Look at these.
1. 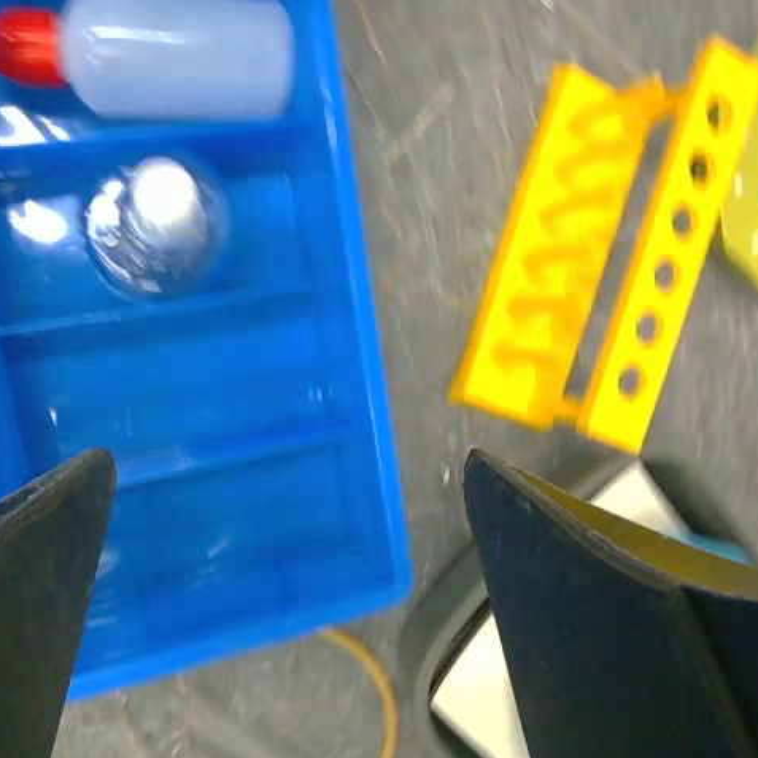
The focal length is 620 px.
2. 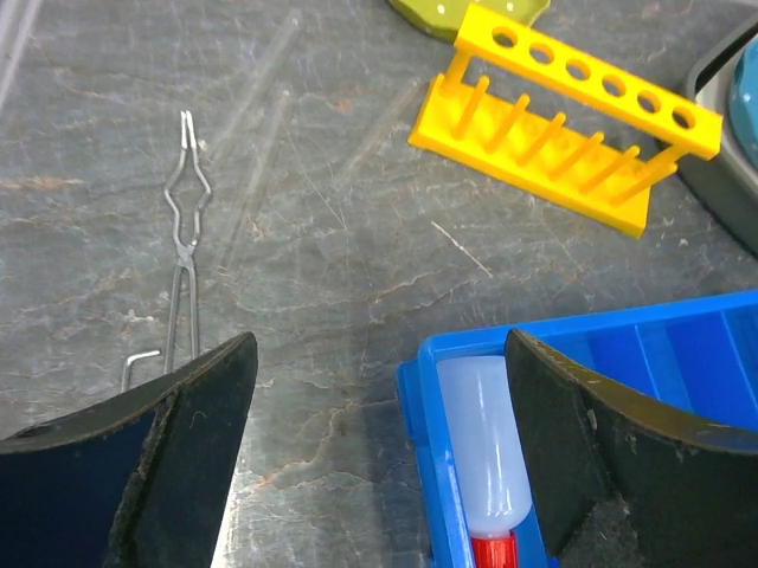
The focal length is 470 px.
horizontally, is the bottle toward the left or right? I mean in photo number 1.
Left
